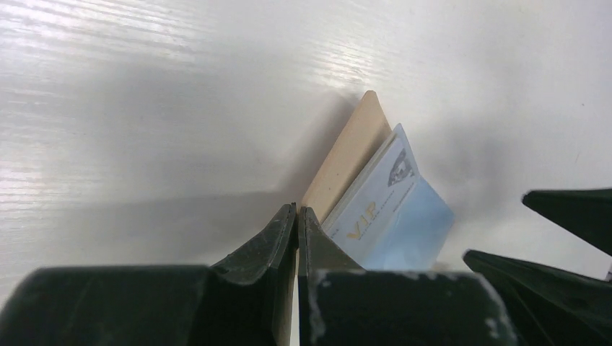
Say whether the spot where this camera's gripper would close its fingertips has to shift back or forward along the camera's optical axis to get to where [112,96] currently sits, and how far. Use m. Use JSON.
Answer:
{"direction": "back", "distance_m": 0.023}

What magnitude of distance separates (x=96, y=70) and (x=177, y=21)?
38 mm

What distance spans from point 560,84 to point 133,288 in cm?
39.1

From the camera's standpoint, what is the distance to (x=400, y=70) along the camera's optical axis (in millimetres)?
198

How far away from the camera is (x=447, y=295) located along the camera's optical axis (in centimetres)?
3.2

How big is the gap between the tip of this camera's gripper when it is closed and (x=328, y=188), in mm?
19

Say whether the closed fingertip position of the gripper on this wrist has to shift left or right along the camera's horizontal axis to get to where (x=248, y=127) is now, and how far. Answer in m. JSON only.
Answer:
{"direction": "left", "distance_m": 0.027}

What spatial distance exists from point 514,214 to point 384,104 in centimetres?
23.0

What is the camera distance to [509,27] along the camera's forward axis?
9.46 inches

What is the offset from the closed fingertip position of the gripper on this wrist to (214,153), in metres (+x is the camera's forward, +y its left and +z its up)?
(0.005, 0.042, 0.028)

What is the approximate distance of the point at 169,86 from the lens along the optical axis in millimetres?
136

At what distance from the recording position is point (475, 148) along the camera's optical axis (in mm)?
261

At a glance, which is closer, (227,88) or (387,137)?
(227,88)

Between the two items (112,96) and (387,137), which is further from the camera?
(387,137)

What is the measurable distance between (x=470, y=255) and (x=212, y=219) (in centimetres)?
17.7

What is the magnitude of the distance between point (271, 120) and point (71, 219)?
0.100m

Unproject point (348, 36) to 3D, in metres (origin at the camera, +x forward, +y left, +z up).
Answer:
(0.173, -0.021, 0.078)

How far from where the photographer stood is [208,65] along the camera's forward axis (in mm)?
142

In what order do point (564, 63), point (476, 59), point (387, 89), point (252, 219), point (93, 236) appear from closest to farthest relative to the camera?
1. point (93, 236)
2. point (252, 219)
3. point (387, 89)
4. point (476, 59)
5. point (564, 63)

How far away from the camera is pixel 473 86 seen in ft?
0.780

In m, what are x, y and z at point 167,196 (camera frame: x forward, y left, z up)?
(0.148, 0.068, -0.009)

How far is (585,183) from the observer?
405mm

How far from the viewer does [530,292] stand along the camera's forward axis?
0.595ft

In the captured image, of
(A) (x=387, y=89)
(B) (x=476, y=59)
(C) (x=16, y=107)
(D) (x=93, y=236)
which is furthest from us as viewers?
(B) (x=476, y=59)

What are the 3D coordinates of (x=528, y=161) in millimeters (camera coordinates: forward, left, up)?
(313, -220, 15)

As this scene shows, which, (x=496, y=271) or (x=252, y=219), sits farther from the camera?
(x=496, y=271)

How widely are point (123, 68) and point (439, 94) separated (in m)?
0.194
